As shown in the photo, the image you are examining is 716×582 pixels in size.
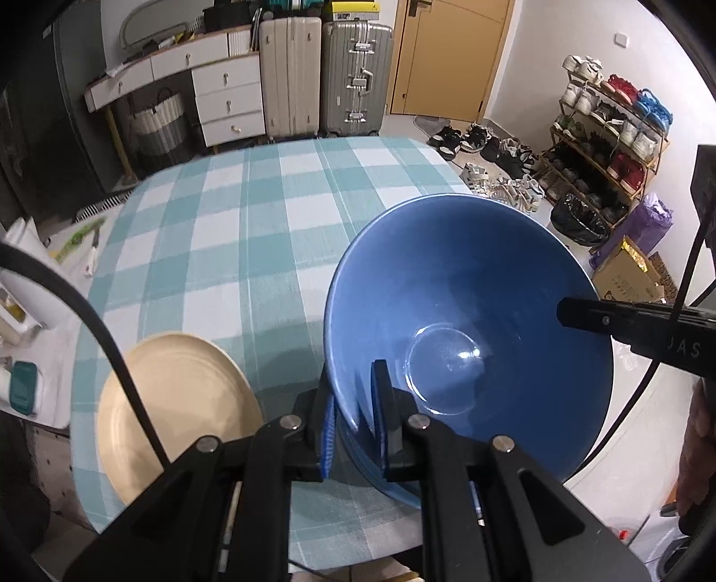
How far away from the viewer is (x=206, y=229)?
36.4 cm

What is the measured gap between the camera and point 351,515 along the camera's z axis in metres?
0.193

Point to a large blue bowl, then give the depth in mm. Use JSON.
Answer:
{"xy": [469, 313], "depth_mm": 189}

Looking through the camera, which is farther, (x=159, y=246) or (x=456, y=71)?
(x=456, y=71)

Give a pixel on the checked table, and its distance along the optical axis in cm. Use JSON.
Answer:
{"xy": [250, 224], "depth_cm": 37.4}

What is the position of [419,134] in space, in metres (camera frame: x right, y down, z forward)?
(0.426, -1.093, 1.583)

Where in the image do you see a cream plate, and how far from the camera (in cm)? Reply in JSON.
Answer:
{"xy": [180, 407], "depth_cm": 21.8}

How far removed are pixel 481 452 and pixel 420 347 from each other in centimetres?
12.3

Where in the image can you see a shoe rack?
(613,134)

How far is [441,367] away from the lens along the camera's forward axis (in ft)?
0.608

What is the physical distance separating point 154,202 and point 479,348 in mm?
569

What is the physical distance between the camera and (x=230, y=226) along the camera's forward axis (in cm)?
36.9

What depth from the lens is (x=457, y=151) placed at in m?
1.418

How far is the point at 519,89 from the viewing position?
4.606 feet

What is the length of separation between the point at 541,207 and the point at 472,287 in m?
1.575

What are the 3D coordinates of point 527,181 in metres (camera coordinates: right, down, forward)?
(0.917, -0.620, 1.165)

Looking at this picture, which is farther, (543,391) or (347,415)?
(543,391)

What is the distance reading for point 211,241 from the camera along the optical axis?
352 millimetres

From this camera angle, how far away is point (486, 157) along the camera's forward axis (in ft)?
4.882

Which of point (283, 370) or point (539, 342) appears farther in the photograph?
point (283, 370)

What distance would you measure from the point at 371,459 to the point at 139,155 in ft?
6.219
